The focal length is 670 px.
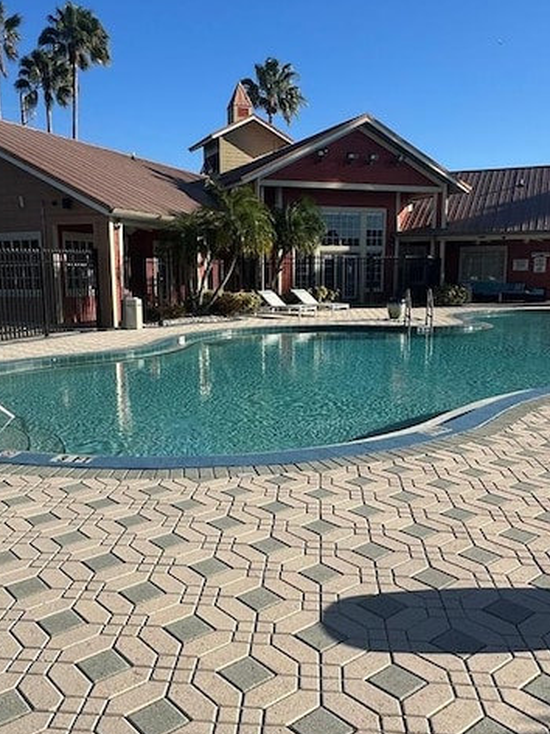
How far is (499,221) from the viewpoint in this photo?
94.2ft

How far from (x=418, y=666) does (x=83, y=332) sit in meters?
15.5

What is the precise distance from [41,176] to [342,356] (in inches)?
350

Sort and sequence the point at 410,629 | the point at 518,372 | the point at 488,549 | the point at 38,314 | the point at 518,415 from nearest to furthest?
the point at 410,629 → the point at 488,549 → the point at 518,415 → the point at 518,372 → the point at 38,314

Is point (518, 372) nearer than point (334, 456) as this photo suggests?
No

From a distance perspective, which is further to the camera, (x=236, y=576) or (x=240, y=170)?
(x=240, y=170)

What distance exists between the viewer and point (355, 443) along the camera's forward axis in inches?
238

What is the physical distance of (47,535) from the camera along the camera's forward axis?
13.4 ft

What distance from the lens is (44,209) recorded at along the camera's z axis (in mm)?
17624

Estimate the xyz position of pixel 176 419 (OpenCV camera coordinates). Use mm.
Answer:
(-1299, 685, 8663)

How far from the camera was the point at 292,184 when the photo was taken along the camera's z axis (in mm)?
25955

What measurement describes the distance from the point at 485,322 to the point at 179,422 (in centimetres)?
1553

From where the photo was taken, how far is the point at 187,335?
16677 millimetres

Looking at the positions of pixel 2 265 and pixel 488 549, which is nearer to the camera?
pixel 488 549

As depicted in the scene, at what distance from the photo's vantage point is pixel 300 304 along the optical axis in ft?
82.2

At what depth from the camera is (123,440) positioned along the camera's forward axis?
7.59 meters

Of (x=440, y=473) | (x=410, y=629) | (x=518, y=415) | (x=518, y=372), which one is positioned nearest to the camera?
(x=410, y=629)

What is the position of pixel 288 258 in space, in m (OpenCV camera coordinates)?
(0.50, -4.26, 26.66)

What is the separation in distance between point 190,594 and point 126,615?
35 centimetres

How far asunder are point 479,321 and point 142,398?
49.0ft

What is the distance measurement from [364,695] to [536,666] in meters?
0.77

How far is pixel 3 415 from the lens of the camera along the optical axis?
28.4 feet

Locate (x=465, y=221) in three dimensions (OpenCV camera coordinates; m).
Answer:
(8.15, -6.22, 29.27)
